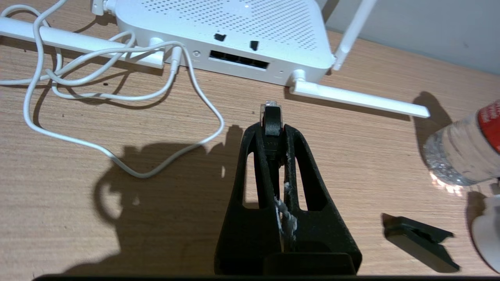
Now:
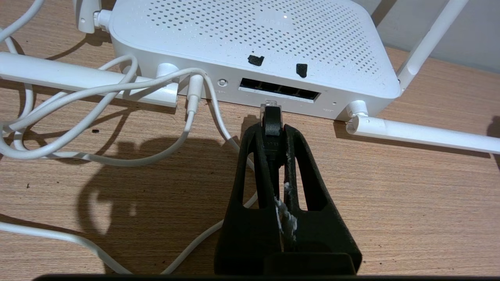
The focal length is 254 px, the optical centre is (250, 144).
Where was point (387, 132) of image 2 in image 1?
[319, 93]
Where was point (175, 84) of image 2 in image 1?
[162, 52]
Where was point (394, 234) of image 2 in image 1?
[321, 166]
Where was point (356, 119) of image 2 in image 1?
[295, 82]
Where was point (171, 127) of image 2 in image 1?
[159, 84]
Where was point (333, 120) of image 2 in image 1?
[283, 86]
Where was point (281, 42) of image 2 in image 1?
[240, 25]
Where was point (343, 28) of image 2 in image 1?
[292, 16]
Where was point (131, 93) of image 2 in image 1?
[131, 56]
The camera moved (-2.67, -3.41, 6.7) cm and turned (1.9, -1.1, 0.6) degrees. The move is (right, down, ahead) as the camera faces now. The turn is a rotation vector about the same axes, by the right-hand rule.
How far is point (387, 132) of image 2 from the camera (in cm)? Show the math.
Same point in image 1: (319, 93)
Lens distortion: small
Corrected for the turn = (319, 93) rotated by (-1.9, 1.1, -0.6) degrees = (323, 101)
Shift in x = 323 - 387 = -64 px
Pixels from centre = 323 - 250 = 73 px
Depth = (focal length · move right - pixels from centre · move ahead) / shift = (254 · (-2.67) - 73 · 6.7) / (-64) = (-678.18 - 489.1) / (-64) = -1167.28 / (-64) = 18.2 cm
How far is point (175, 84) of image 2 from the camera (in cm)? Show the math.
Same point in image 1: (162, 52)
Lens distortion: small
Corrected for the turn = (162, 52) rotated by (-1.9, 1.1, -0.6) degrees = (167, 63)
Shift in y = 63 - 84 = -21 px
Pixels from centre = 63 - 144 = -81 px
Depth = (focal length · move down - pixels from centre · move ahead) / shift = (254 · (-3.41) - (-81) · 6.7) / (-21) = (-866.14 - (-542.7)) / (-21) = -323.44 / (-21) = 15.4 cm
